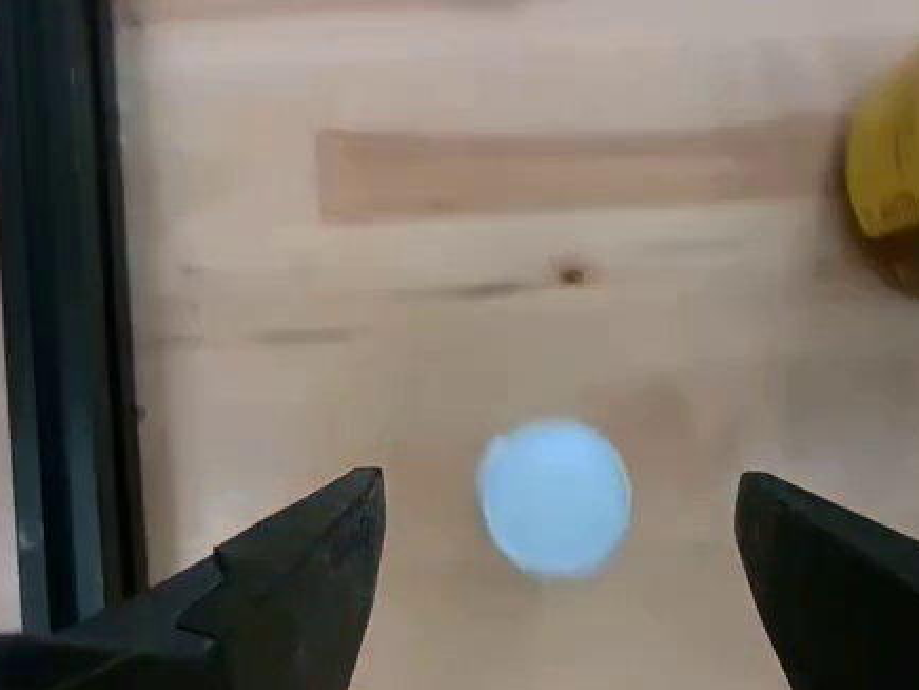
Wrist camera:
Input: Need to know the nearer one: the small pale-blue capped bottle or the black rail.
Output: the small pale-blue capped bottle
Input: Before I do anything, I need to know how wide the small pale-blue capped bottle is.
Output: approximately 26mm
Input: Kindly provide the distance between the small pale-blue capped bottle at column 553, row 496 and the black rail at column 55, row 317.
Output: approximately 122mm
